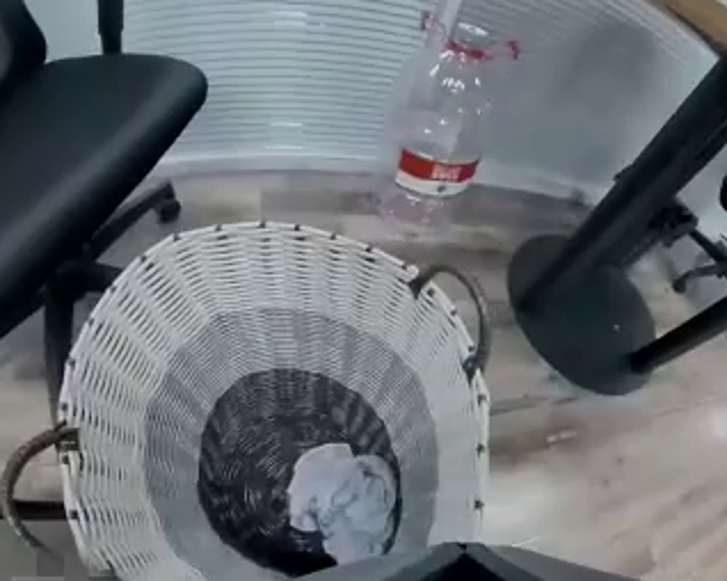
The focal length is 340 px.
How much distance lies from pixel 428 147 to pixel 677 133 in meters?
0.511

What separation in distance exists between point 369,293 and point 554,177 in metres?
1.113

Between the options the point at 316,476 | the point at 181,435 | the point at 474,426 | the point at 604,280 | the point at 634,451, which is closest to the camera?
the point at 474,426

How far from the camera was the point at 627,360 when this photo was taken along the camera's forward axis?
82.4 cm

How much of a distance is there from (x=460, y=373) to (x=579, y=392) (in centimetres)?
66.2

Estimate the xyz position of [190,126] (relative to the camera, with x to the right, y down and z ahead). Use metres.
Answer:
(-0.486, -0.461, 0.965)

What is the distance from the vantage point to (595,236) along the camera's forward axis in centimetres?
65.3

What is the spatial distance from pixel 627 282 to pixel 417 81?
0.949 metres

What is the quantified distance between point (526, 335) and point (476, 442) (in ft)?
2.187

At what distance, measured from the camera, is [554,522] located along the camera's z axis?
22.01 inches

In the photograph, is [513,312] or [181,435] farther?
[513,312]

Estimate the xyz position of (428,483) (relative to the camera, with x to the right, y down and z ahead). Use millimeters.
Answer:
(74, 241, 382)

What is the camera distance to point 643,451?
663 mm

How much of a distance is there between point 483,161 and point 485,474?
3.619 feet

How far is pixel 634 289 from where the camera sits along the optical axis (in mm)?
1002

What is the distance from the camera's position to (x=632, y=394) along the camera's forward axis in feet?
2.514

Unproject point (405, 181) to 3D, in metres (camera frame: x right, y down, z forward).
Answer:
(0.096, -0.267, 0.859)

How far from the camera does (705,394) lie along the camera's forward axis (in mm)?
790

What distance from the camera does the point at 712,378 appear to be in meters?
0.835

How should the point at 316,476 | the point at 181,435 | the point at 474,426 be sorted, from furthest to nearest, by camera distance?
the point at 316,476 > the point at 181,435 > the point at 474,426

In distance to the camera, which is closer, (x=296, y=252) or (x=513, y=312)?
(x=296, y=252)

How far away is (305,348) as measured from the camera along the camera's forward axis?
551mm
